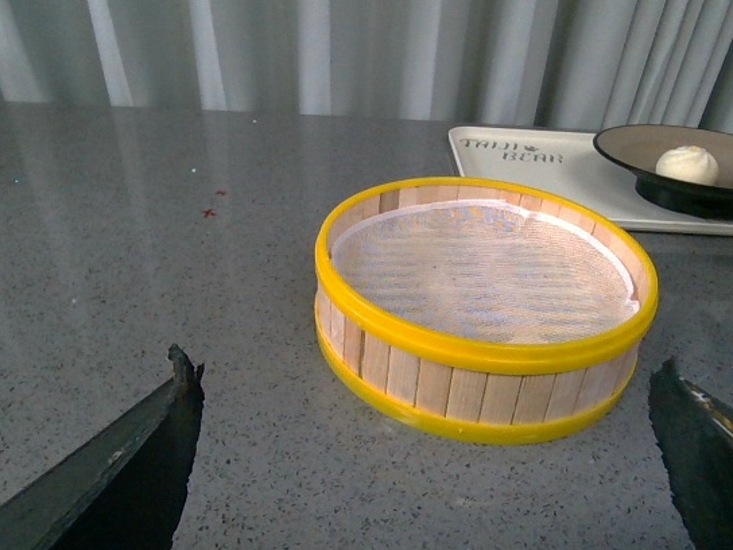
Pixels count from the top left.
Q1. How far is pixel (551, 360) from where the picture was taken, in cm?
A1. 26.5 centimeters.

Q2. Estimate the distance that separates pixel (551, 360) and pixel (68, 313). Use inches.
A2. 12.7 inches.

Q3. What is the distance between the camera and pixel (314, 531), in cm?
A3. 24.9 centimeters.

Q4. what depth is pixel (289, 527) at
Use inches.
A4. 9.8 inches.

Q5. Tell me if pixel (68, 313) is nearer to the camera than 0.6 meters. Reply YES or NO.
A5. YES.

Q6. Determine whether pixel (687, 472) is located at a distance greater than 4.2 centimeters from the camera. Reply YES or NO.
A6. YES.

